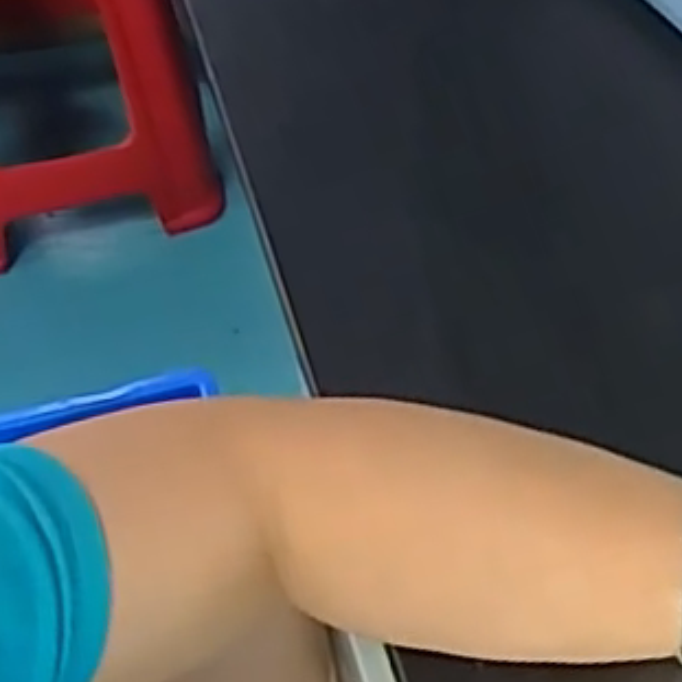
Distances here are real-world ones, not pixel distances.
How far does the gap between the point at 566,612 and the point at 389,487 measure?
0.070 metres

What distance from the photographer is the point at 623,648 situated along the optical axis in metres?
0.417

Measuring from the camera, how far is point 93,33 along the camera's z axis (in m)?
1.584

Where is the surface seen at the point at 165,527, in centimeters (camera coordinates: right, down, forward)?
(-5.5, 5.8, 39.5)

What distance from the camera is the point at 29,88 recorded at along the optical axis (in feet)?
5.420

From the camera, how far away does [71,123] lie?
5.543 feet

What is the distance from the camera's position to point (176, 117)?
142.5 cm

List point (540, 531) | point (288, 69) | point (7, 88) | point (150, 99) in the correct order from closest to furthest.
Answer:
1. point (540, 531)
2. point (288, 69)
3. point (150, 99)
4. point (7, 88)

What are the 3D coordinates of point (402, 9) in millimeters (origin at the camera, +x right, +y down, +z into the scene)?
(32, -170, 627)

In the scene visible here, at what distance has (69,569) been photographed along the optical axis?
1.182ft

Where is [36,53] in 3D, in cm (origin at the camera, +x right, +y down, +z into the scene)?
(-40.3, -37.8, 160.8)

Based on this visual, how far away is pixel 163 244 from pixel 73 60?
0.290 metres

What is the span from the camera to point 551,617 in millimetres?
412

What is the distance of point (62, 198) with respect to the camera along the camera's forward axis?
1.459 m

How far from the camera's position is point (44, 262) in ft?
5.137

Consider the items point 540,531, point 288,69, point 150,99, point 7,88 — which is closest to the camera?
point 540,531

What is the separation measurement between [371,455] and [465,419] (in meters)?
0.039

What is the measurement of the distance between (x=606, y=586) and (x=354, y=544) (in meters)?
0.082

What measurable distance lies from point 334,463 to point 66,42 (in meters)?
1.313

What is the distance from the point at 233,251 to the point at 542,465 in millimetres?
1167

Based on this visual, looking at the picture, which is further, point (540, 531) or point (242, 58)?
point (242, 58)

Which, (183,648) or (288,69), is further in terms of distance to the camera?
(288,69)

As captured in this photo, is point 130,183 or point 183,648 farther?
point 130,183
